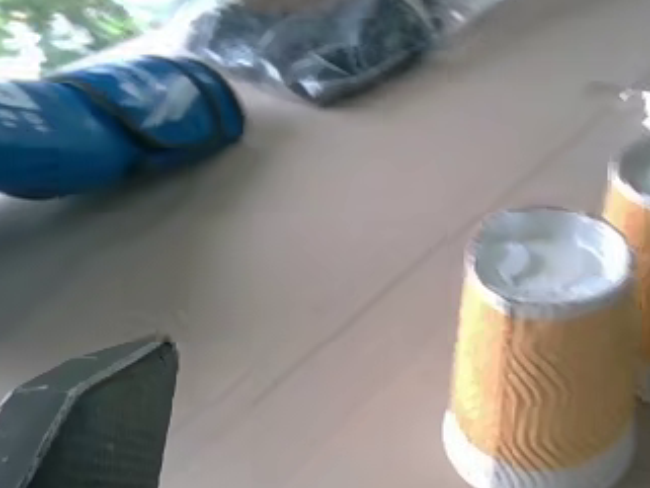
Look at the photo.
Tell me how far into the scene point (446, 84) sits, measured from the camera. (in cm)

55.3 centimetres

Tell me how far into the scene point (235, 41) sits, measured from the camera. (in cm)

57.8 centimetres

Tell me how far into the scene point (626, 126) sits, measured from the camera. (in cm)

46.8 centimetres

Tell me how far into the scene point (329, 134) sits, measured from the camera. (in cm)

51.1 centimetres

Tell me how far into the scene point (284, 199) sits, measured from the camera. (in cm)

44.9 centimetres

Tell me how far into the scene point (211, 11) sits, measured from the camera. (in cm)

59.8 centimetres

